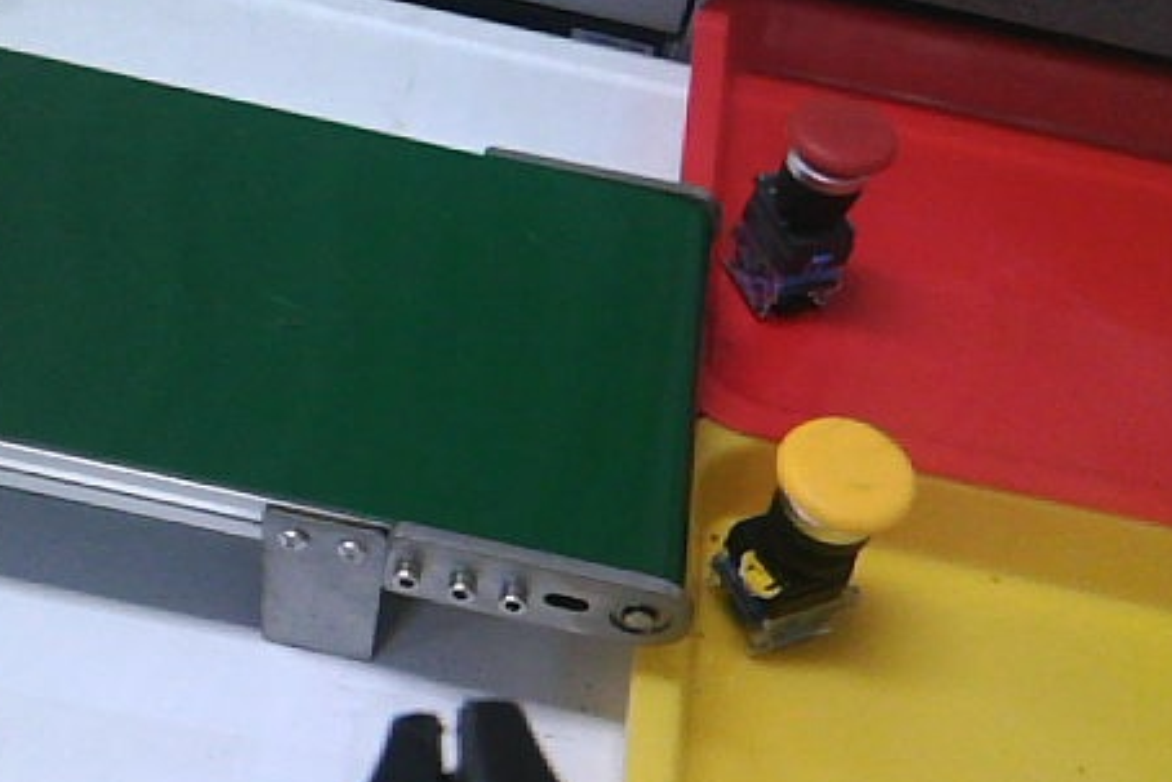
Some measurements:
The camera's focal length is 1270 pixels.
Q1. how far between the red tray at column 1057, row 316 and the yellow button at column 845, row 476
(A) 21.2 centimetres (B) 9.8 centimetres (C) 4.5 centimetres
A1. A

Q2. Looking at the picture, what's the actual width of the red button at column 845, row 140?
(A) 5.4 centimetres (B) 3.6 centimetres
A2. B

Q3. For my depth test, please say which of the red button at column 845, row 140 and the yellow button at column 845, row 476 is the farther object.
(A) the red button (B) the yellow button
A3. A

